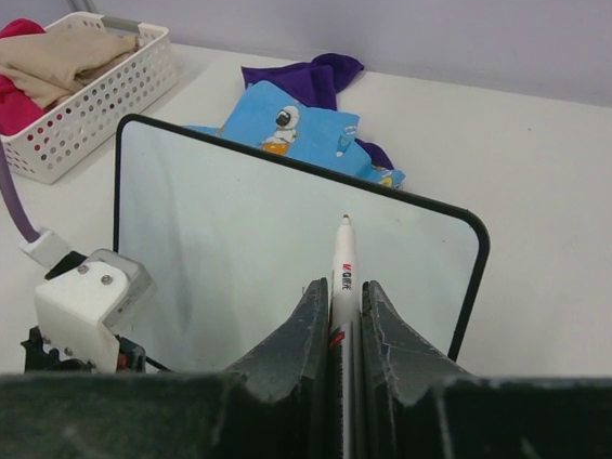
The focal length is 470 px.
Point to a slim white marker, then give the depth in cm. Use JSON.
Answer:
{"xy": [343, 272], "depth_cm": 15.2}

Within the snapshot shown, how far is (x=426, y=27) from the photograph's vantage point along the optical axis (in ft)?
2.163

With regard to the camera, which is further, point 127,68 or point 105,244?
point 127,68

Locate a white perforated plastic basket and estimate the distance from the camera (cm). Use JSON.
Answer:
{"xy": [85, 128], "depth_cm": 65.5}

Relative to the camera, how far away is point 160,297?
39.9 cm

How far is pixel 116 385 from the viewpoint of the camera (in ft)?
0.115

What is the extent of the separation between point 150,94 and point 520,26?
541 mm

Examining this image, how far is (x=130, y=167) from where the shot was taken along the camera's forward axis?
369 mm

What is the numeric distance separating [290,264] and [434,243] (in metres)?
0.111

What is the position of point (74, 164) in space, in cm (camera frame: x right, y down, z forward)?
(-30.9, -8.8, 66.2)

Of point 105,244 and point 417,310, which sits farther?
point 105,244

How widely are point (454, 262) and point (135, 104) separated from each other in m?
0.594

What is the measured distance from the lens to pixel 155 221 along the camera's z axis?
14.88 inches

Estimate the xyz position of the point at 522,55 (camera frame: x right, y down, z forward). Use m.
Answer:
(0.301, -0.242, 0.625)

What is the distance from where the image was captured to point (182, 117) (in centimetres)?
71.2

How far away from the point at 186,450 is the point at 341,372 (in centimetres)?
7.7

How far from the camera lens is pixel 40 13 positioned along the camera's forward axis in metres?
0.851

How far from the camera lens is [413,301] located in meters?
0.291

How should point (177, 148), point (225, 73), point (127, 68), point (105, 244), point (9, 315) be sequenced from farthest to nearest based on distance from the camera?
point (225, 73), point (127, 68), point (105, 244), point (9, 315), point (177, 148)
